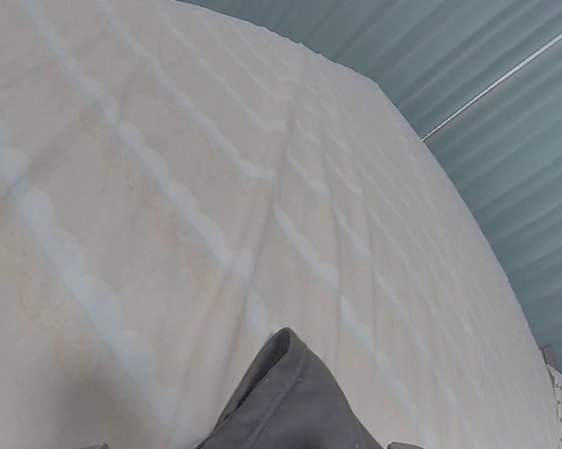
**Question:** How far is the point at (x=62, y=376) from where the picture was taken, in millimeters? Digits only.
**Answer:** 82

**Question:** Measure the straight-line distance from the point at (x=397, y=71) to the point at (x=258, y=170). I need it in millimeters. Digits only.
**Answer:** 1447

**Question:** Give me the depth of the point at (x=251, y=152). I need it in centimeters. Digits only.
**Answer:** 25.3

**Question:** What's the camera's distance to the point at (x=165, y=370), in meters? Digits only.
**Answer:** 0.109

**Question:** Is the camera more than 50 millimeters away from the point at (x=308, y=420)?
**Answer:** yes

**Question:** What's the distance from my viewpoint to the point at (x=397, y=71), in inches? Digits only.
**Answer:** 54.2

